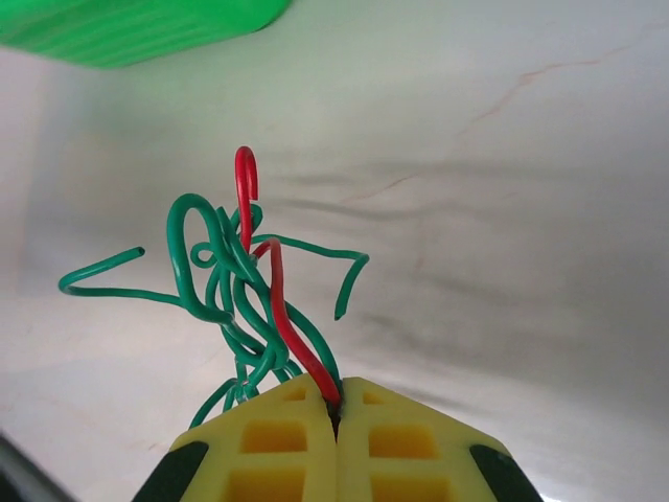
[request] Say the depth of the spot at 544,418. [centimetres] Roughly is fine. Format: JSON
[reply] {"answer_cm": 13}
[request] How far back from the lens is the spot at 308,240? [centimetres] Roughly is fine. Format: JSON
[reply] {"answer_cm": 19}
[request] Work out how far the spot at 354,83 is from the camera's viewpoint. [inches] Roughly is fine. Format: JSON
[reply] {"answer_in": 7}
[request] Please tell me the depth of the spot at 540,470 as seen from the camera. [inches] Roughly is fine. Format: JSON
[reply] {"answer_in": 5}
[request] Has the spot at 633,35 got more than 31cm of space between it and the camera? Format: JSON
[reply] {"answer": false}
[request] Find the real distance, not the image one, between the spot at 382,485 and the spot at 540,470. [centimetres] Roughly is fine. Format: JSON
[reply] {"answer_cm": 10}
